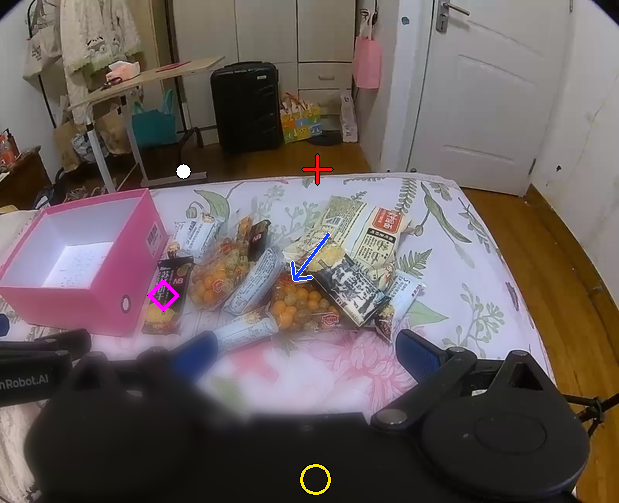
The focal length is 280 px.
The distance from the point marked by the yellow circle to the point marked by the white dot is 163 centimeters.
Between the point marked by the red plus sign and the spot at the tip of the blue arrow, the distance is 124 centimeters.
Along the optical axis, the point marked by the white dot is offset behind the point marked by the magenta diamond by 105 centimeters.
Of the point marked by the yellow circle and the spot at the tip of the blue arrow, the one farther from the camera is the spot at the tip of the blue arrow.
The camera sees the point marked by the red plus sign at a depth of 147 centimeters.
